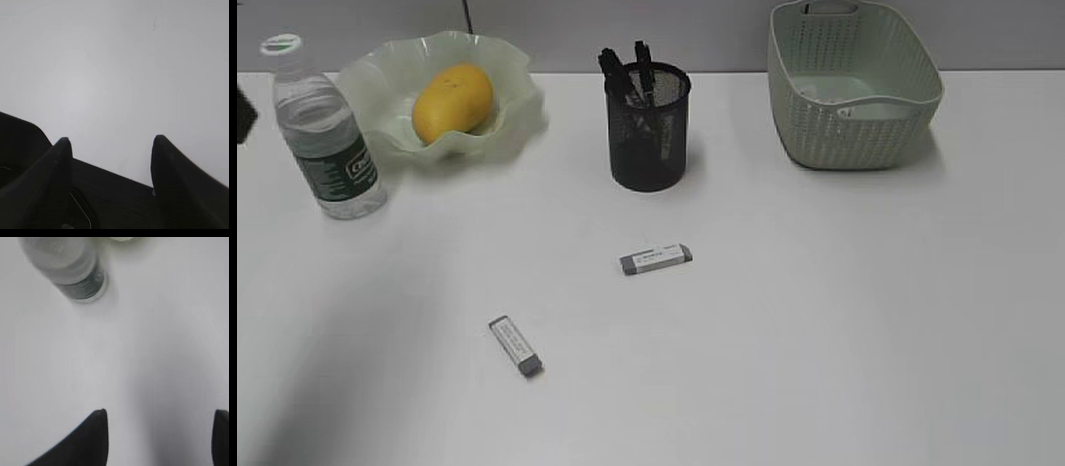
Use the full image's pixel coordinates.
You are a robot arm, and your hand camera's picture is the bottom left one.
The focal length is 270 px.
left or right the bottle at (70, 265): Left.
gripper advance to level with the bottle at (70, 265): 14.1cm.
